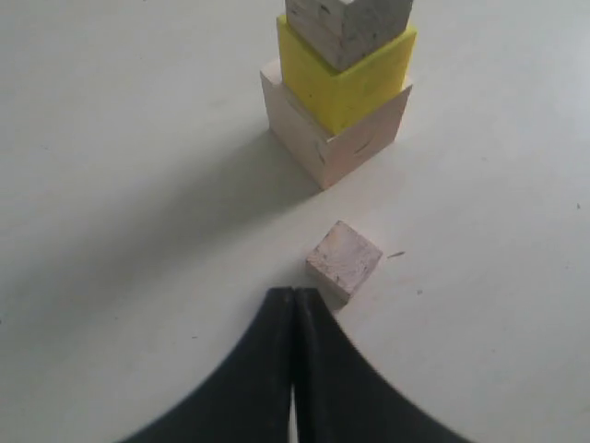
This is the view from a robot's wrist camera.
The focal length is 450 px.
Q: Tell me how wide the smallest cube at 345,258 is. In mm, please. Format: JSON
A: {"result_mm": 39}
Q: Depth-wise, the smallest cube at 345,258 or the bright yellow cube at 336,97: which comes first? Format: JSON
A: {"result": "bright yellow cube"}
